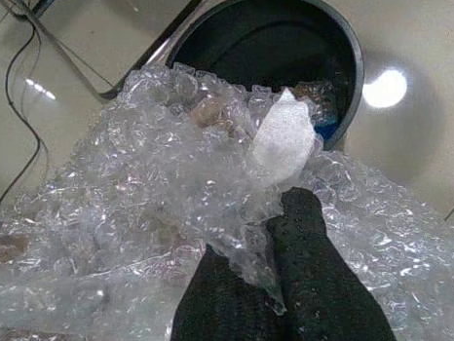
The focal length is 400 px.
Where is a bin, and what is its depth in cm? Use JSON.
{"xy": [343, 40], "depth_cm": 50.0}
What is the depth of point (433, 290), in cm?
11.5
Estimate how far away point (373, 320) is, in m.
0.06
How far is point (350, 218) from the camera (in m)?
0.11
